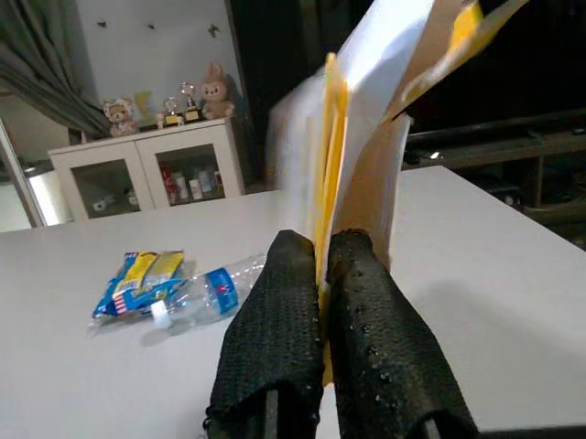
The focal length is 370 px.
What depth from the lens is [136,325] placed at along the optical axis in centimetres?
45.3

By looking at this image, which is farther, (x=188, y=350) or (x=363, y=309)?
(x=188, y=350)

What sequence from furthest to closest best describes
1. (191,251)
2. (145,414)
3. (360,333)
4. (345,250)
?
(191,251) → (145,414) → (345,250) → (360,333)

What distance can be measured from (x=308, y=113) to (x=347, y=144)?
32mm

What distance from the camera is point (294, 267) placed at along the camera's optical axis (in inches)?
2.93

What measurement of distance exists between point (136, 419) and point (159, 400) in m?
0.023

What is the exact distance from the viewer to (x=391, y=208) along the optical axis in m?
0.119

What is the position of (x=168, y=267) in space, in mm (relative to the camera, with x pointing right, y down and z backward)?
(-183, 76, -534)

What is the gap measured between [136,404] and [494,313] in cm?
35.0

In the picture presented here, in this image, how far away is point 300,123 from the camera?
12.3cm

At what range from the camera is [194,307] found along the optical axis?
426 mm

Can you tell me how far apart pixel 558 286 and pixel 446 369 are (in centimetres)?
41.4

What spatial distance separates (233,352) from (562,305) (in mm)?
405

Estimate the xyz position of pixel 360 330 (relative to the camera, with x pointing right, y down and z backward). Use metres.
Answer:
(0.011, 0.020, -0.063)

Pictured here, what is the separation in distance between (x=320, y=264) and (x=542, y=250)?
482mm

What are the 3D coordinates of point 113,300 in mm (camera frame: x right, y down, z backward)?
(-225, 106, -456)

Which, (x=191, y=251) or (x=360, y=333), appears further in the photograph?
(x=191, y=251)

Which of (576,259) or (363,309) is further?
(576,259)

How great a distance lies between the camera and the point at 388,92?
8.5cm

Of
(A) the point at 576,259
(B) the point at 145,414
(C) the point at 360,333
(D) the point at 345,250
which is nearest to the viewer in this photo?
(C) the point at 360,333

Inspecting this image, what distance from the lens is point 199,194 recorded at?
1.553 metres

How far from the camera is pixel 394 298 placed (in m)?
0.067

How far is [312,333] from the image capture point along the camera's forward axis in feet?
0.199
